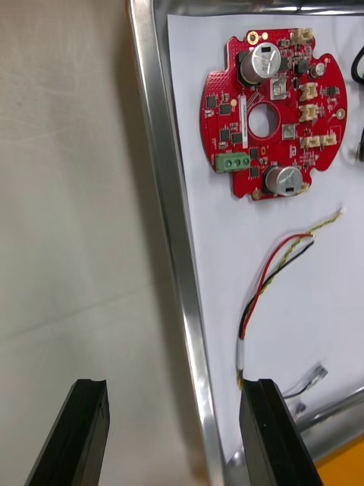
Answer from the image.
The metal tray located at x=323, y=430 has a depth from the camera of 10.6in.
